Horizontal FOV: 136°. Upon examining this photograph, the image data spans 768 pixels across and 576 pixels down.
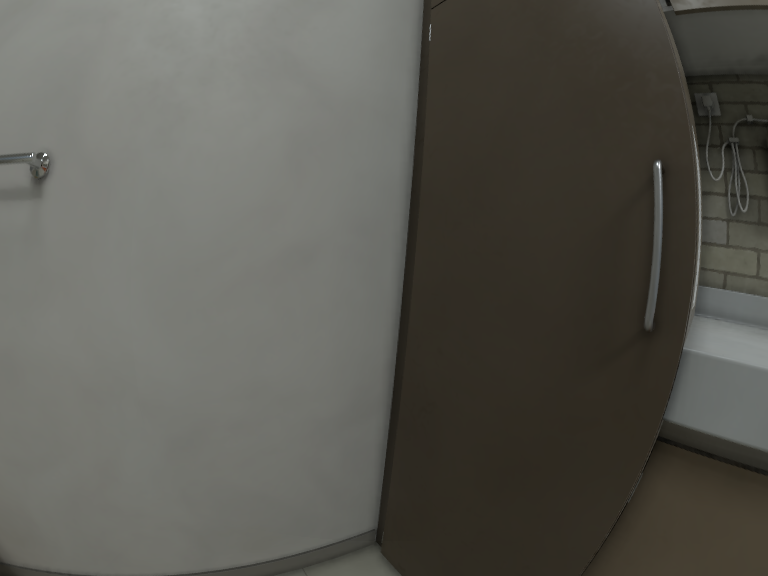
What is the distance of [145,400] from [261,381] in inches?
9.91

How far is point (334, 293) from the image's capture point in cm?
68.5

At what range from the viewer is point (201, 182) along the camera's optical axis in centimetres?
50.1

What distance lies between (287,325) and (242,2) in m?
0.720

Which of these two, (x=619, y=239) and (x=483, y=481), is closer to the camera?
(x=619, y=239)

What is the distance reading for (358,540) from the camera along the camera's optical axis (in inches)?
32.49

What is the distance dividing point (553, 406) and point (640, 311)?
19.5 centimetres

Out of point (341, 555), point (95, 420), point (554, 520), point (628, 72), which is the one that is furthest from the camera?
point (341, 555)

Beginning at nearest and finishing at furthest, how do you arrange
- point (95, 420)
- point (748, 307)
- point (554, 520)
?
1. point (554, 520)
2. point (95, 420)
3. point (748, 307)

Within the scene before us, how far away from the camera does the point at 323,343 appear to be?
0.687 metres

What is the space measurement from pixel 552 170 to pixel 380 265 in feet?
1.413

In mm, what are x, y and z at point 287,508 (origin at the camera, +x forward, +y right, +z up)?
(683, -253, -578)

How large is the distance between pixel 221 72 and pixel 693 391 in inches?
36.31

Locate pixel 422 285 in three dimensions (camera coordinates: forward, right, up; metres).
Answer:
(0.691, 0.083, 0.005)

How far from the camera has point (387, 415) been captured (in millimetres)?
818

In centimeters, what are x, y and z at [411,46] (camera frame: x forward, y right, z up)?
(69.4, 7.4, 64.6)

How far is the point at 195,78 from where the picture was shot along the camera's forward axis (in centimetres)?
44.9

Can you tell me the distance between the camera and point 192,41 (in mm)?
422

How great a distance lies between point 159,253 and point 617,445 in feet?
2.593

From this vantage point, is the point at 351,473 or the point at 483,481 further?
the point at 351,473

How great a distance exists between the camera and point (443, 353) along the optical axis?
63.3 centimetres

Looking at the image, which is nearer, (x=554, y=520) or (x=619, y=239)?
(x=619, y=239)

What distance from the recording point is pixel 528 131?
18.01 inches
